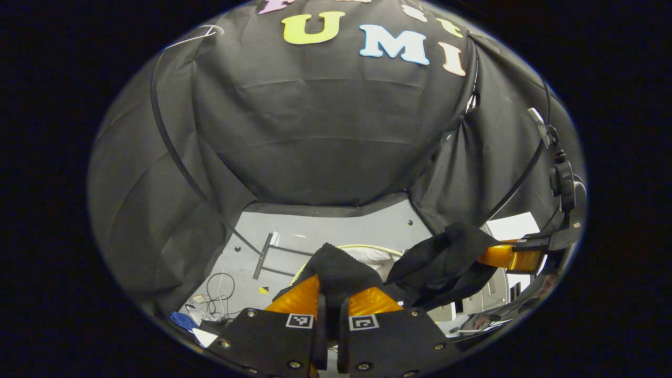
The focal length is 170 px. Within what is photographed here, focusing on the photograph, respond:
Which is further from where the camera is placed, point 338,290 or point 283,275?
point 283,275

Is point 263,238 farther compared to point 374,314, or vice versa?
point 263,238

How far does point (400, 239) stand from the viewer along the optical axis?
815 mm

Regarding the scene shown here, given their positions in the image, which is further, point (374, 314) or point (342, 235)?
point (342, 235)

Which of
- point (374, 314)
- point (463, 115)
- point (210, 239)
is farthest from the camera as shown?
point (210, 239)

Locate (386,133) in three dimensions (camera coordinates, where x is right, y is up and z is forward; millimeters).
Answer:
(209, 275, 629)

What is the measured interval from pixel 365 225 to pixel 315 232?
0.904 feet

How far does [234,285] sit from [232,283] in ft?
0.07

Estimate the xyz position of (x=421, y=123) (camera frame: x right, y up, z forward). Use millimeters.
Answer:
(364, 328, 589)

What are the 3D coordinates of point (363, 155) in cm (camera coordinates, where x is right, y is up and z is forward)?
(12.4, 18.3, 71.2)

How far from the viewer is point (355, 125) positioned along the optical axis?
0.61 m

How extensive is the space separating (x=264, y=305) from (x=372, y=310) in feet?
2.67

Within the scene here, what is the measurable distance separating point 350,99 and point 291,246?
80.4 centimetres

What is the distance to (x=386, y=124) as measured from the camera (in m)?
0.60

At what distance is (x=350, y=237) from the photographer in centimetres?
84.0

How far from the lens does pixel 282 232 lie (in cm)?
86.6

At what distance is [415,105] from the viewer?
21.02 inches

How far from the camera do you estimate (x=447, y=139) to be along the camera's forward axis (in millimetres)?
655

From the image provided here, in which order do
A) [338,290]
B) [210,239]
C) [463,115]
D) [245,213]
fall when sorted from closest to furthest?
[338,290] < [463,115] < [210,239] < [245,213]

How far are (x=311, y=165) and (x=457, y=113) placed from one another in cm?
75.1

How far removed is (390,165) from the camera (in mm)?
747

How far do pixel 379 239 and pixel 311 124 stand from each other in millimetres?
702

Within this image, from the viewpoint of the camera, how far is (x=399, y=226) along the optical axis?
2.837 feet
